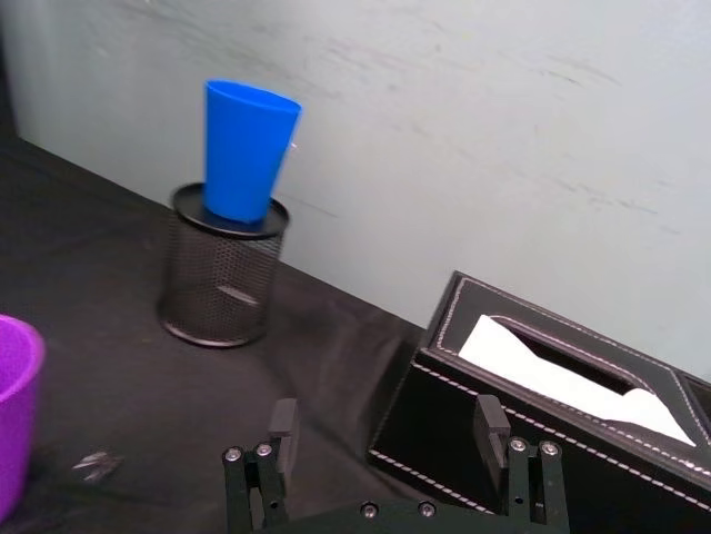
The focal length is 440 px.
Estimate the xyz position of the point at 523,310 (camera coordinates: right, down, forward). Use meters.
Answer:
(0.122, 0.031, 0.314)

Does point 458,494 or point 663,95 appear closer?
point 458,494

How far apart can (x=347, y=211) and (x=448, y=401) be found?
1.793 feet

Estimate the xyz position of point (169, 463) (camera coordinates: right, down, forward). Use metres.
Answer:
(-0.103, 0.109, 0.241)

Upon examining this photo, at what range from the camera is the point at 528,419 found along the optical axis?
8.88 inches

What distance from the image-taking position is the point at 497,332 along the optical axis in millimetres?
275

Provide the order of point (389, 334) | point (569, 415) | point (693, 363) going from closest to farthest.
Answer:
point (569, 415)
point (389, 334)
point (693, 363)

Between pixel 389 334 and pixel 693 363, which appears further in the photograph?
pixel 693 363

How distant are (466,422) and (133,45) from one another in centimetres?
84.9

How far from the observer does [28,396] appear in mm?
166

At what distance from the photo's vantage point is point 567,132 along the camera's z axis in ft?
1.98

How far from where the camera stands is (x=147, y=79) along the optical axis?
78.7 cm

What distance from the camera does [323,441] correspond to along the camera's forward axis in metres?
0.29

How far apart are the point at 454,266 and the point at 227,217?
50.0 cm

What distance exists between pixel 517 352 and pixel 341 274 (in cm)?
56.2

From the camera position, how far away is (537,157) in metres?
0.63

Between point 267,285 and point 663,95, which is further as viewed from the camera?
point 663,95

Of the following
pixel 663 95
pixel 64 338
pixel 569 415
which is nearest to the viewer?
pixel 569 415

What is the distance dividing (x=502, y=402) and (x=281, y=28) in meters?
0.66

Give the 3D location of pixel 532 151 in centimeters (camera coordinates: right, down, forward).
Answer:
(25.6, -16.6, 62.7)

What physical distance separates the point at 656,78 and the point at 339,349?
0.53m

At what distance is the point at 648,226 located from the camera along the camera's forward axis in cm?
61.5

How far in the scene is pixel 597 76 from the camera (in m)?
0.57
